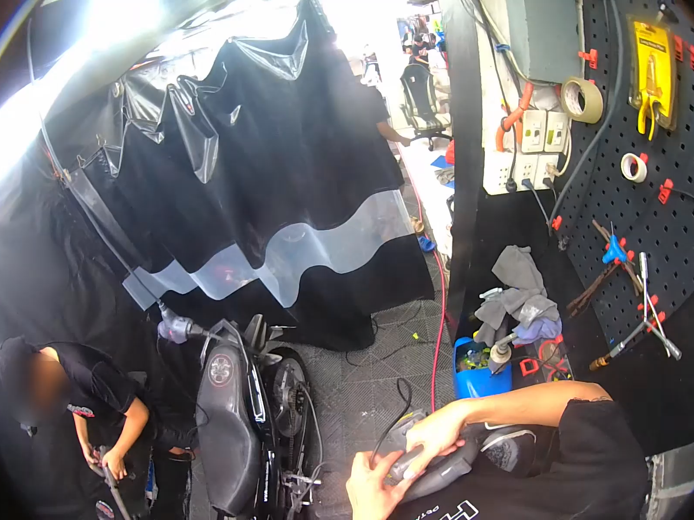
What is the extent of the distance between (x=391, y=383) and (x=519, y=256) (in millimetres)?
1092

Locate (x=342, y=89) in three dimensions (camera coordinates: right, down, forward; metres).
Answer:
(-0.019, -0.513, 0.684)

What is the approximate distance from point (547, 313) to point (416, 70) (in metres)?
3.39

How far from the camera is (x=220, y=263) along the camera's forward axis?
204.3cm

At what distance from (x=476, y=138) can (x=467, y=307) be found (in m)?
0.80

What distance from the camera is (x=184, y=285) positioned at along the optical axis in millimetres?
1442

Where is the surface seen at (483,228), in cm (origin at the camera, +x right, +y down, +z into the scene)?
(44.2, -10.2, 78.3)

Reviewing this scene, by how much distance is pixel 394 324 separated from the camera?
5.825 ft

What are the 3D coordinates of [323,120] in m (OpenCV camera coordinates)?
(-0.076, -0.427, 0.736)

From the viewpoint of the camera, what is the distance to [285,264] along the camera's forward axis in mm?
1256

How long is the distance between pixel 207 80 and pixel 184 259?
84.2 centimetres

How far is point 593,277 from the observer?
455 millimetres

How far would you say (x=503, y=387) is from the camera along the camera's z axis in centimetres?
101.0

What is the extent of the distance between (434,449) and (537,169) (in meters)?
0.71

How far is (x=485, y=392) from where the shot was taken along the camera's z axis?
3.322 ft

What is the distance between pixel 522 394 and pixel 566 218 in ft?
1.75

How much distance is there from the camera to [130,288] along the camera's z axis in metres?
1.23

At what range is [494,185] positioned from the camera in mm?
627
